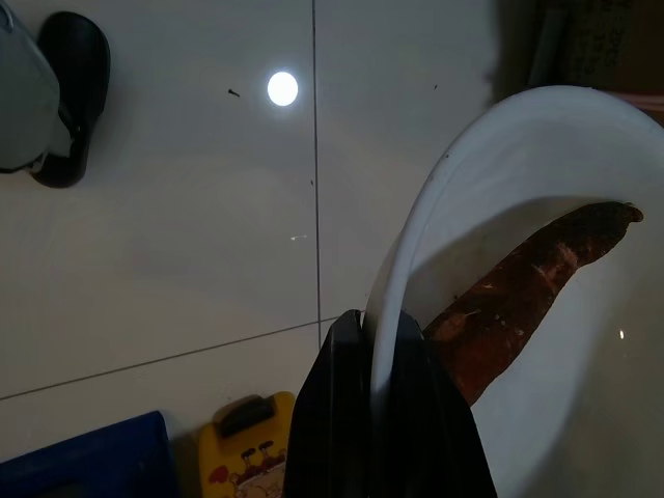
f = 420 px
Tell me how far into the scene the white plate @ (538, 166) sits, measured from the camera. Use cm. About 13.3 cm.
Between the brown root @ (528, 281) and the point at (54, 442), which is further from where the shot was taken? The point at (54, 442).
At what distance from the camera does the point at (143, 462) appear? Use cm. About 70.6 cm.
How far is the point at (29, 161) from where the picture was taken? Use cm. About 34.5 cm.
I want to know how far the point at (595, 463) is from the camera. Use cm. About 15.5 cm.
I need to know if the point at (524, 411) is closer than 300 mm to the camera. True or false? True.
